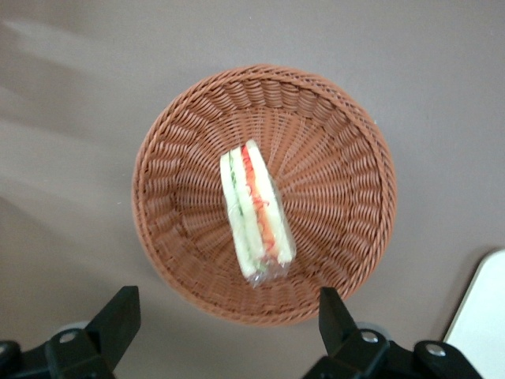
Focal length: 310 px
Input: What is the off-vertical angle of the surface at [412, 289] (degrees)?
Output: 90°
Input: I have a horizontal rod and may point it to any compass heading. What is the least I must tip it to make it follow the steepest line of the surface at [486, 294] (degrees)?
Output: 2°
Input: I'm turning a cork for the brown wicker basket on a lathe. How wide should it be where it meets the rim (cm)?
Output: 27 cm
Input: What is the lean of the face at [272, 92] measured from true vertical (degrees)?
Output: 30°
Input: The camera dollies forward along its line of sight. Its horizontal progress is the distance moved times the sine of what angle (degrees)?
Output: 9°
